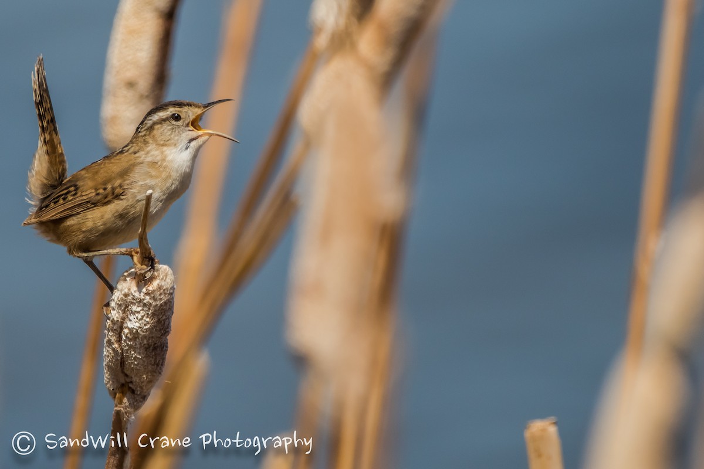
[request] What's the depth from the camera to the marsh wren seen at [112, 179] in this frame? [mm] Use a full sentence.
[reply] The camera is separated from the marsh wren seen at [112, 179] by 324 millimetres.
